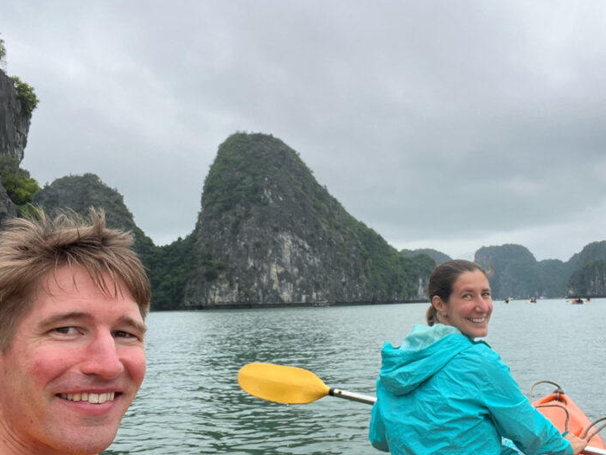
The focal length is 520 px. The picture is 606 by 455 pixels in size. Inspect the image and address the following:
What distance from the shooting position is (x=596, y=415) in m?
8.54

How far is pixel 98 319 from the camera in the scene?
4.42 ft

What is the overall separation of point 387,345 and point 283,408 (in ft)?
25.2

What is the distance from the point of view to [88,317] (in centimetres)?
134

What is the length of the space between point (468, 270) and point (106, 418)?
2.58 m

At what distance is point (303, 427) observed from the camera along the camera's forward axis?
830 cm

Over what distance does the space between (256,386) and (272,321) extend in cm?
3955

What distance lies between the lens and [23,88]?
46.0 m

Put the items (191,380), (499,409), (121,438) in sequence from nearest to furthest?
(499,409) → (121,438) → (191,380)

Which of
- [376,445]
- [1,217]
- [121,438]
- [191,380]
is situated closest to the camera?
[376,445]

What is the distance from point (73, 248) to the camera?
1400mm

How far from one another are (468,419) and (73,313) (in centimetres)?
197

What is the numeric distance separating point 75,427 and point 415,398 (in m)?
1.82

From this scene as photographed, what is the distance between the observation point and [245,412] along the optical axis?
958cm

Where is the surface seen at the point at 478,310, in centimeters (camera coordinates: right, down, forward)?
(111, 52, 321)

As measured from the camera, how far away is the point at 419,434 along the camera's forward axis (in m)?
2.59

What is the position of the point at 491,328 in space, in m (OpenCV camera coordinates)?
(12.34, 6.60, 33.00)

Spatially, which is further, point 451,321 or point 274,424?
point 274,424

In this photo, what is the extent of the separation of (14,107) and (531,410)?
48.4 metres

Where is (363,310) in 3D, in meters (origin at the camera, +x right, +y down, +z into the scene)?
(8.87, 12.16, 75.14)

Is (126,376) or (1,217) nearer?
(126,376)

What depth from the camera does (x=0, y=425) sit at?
4.12 ft
